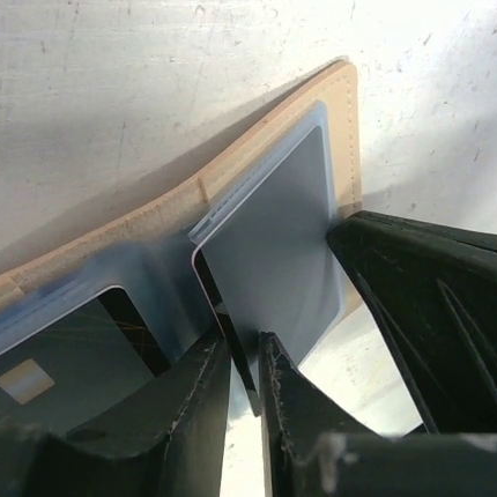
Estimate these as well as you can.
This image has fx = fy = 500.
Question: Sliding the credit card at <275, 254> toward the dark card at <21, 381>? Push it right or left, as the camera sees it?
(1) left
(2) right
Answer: 1

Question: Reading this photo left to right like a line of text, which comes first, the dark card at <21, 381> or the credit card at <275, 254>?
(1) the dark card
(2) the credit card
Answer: 1

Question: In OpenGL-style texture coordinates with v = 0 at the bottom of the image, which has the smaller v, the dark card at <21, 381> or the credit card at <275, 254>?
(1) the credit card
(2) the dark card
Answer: 2

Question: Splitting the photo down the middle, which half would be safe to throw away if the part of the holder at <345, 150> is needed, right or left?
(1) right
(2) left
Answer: 2

